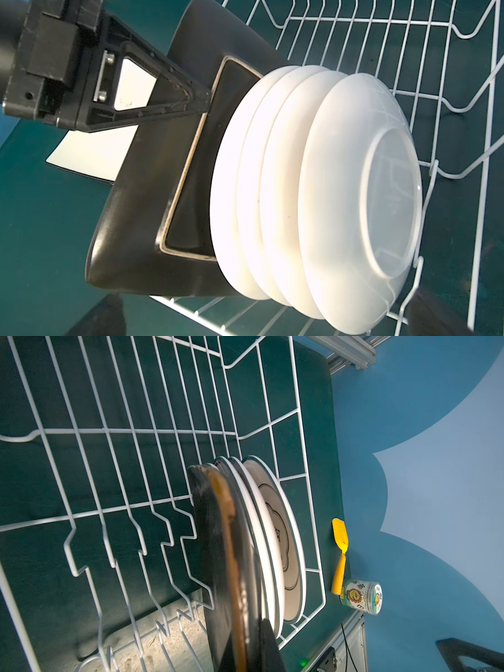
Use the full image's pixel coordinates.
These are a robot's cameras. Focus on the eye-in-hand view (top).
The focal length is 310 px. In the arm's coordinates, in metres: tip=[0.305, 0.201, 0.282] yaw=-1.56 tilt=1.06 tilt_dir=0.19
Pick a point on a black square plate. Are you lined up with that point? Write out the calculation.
Black square plate: at (137, 219)
Spot straight below the gripper: (322, 323)
Offset right in the image: about -0.108 m
Offset up in the image: about 0.056 m
Image right, in the arm's axes = (cos(yaw), sin(yaw)) = (cos(-1.56), sin(-1.56)) = (0.011, -1.000)
Image up, in the arm's axes = (-sin(yaw), cos(yaw)) = (1.000, 0.011)
Move = offset right * image right + offset up * image up = -0.108 * (0.011, -1.000) + 0.056 * (1.000, 0.011) = (0.055, 0.109) m
Goal = tip + move = (0.305, 0.201) + (0.055, 0.109) = (0.360, 0.310) m
Length of the move = sqrt(0.055^2 + 0.109^2) = 0.122 m
Lined up (within 0.02 m)? 0.122 >= 0.02, so no
